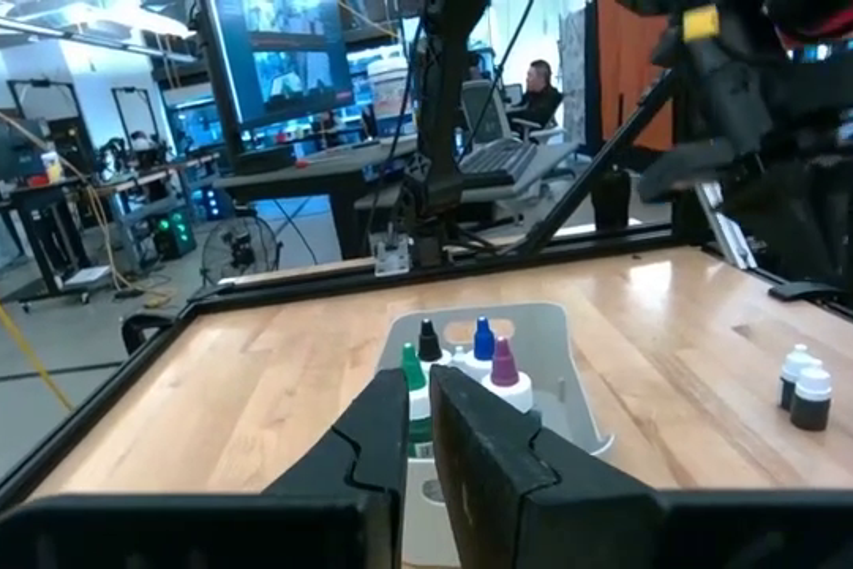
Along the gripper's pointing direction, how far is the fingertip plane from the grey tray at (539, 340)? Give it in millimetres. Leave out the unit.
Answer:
285
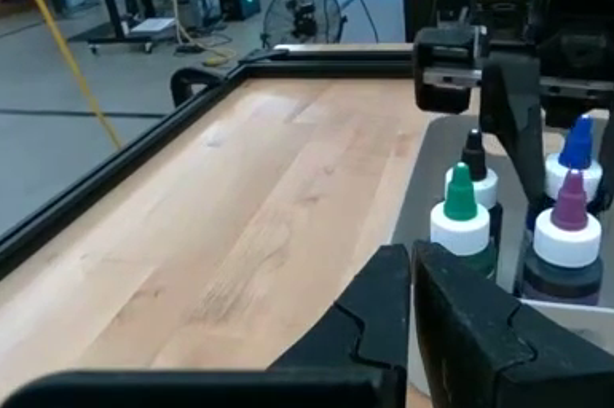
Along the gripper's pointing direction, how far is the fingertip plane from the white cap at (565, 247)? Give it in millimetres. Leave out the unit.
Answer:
105
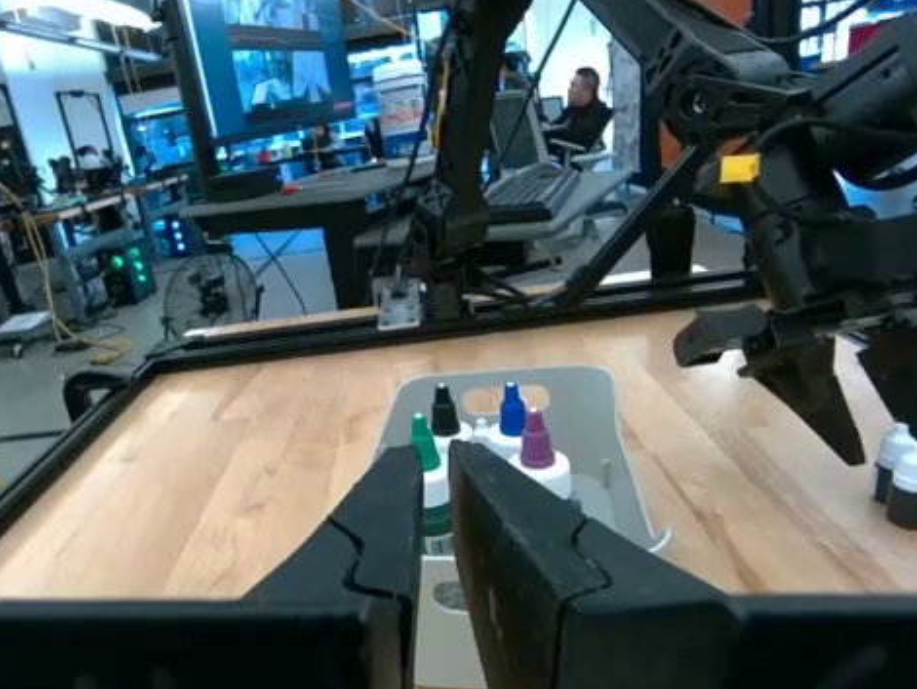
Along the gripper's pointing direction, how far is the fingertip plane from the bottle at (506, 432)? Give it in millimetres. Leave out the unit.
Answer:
186
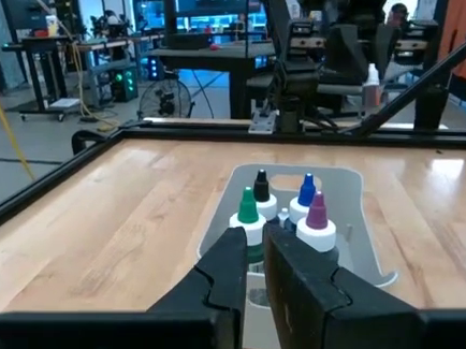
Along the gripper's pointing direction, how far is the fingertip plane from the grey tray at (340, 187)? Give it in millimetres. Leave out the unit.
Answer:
258
